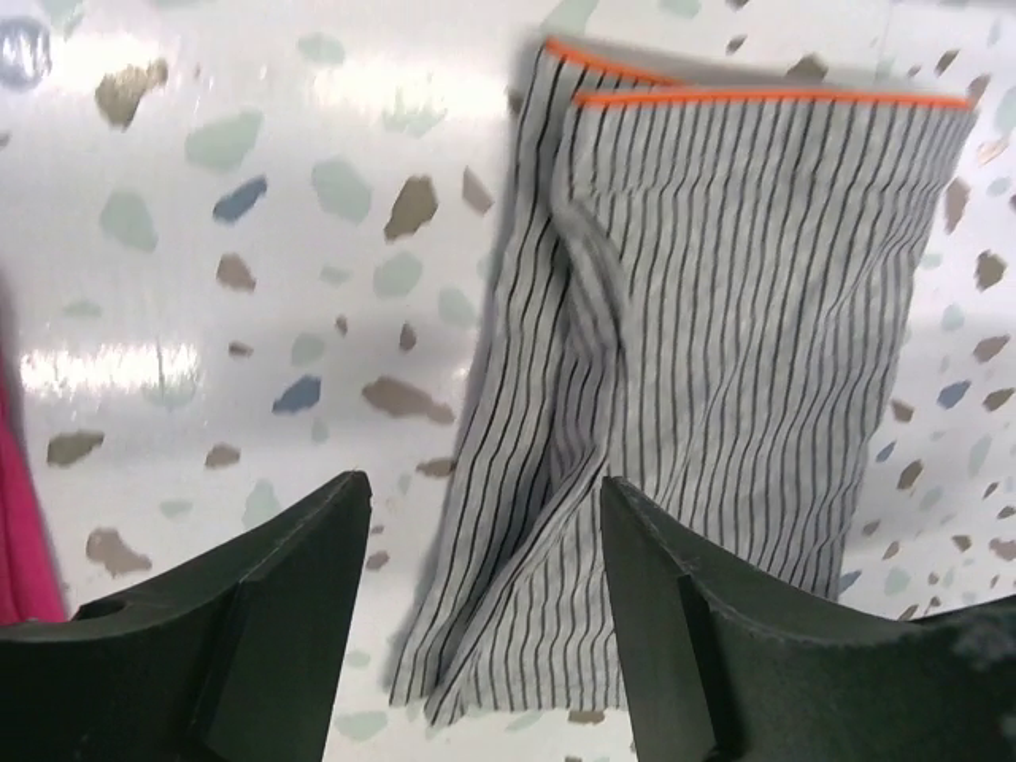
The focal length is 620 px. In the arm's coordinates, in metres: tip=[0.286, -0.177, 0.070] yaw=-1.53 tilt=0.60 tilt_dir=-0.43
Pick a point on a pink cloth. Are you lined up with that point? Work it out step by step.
Pink cloth: pixel (29, 594)
Spot straight below the gripper: (436, 406)
Gap right in the image ≈ -0.121 m
Gap up in the image ≈ -0.043 m
Image right, in the arm's axes = (cos(yaw), sin(yaw)) = (cos(-1.53), sin(-1.53)) = (0.041, -0.999)
Image up, in the arm's axes = (-sin(yaw), cos(yaw)) = (0.999, 0.041)
Move = gap right × image right + gap up × image up = -0.121 × (0.041, -0.999) + (-0.043) × (0.999, 0.041) = (-0.048, 0.119) m
Target = tip + move = (0.286, -0.177) + (-0.048, 0.119) = (0.238, -0.058) m
Distance to move = √((-0.048)² + 0.119²) = 0.128 m
Lined up (within 0.02 m)? 0.128 ≥ 0.02, so no
